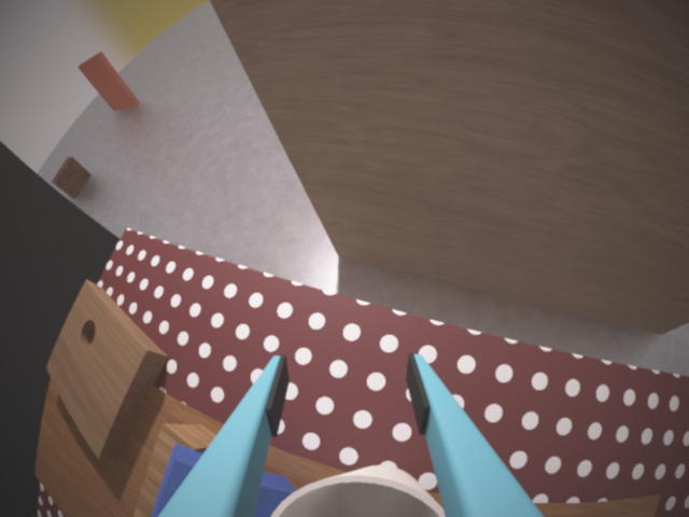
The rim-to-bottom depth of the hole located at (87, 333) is 15 millimeters.
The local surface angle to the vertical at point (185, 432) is 0°.
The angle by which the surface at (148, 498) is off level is 0°.
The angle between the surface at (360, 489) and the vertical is 90°.
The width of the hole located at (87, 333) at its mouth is 29 millimeters.
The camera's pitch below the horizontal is 62°.
